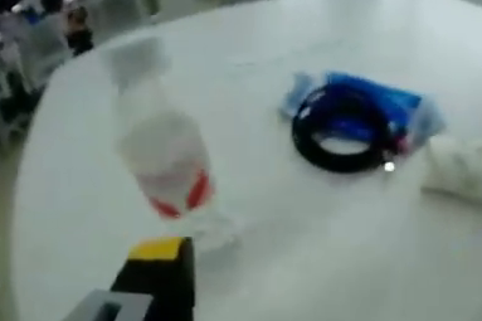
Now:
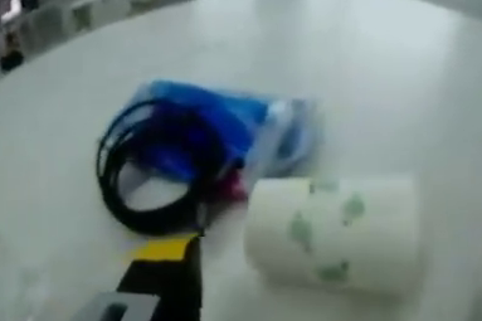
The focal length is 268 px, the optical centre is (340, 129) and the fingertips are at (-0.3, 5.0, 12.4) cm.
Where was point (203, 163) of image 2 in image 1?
[377, 128]
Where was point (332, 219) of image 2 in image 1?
[474, 157]
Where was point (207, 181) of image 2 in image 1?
[382, 139]
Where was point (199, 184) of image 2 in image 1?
[377, 141]
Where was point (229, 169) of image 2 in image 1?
[396, 133]
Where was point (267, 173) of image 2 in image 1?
[417, 137]
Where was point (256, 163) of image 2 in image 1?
[411, 131]
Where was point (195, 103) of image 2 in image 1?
[365, 90]
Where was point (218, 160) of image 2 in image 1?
[386, 127]
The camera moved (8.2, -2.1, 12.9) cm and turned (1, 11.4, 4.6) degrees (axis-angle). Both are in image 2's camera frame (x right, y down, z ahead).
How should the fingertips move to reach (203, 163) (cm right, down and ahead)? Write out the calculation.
In image 1: (377, 128)
Lens distortion: too large to triangulate
Depth ≈ 17.1 cm
Right of the camera ≈ -9.7 cm
Down from the camera ≈ 2.3 cm
Offset = (right, down, depth) - fingertips = (-9.7, 2.3, 17.1) - (-0.3, 5.0, 12.4) = (-9.4, -2.7, 4.7) cm
Between the fingers? no
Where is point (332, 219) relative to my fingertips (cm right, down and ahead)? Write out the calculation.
In image 1: (474, 157)
Lens distortion: too large to triangulate
Depth ≈ 11.7 cm
Right of the camera ≈ -0.4 cm
Down from the camera ≈ 4.1 cm
Offset = (right, down, depth) - fingertips = (-0.4, 4.1, 11.7) - (-0.3, 5.0, 12.4) = (-0.1, -0.9, -0.7) cm
Between the fingers? yes
